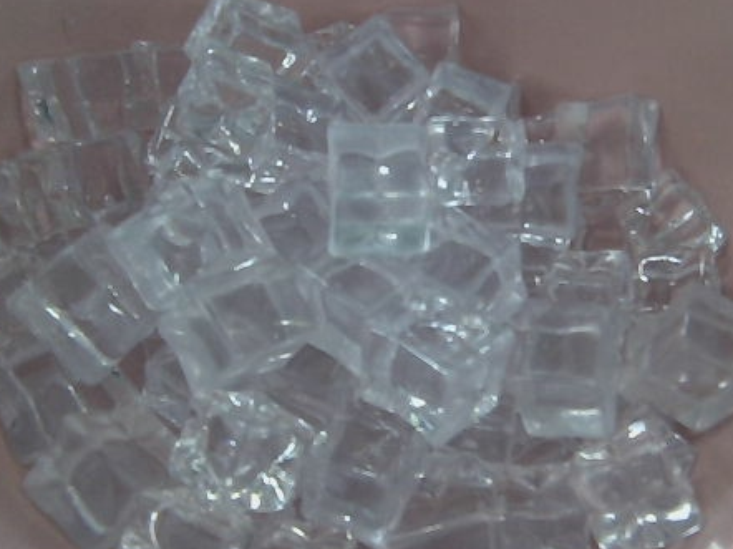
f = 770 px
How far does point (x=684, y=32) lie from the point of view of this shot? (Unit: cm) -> Roughly 19.4 cm.
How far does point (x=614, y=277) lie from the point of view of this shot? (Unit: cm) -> Roughly 18.4 cm.
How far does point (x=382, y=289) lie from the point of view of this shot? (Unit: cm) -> Roughly 17.8 cm.
